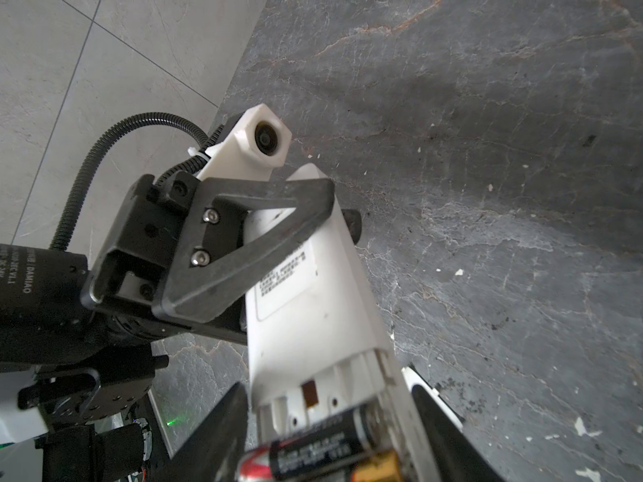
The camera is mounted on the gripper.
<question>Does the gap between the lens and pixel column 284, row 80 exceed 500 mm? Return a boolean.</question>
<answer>False</answer>
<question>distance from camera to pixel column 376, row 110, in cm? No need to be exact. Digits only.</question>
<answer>30</answer>
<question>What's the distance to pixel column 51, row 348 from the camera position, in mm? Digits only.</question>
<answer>147</answer>
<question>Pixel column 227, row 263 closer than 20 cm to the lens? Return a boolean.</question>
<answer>True</answer>
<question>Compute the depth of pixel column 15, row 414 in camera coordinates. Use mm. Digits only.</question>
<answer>164</answer>
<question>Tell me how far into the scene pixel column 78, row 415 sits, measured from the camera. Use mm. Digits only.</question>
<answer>184</answer>
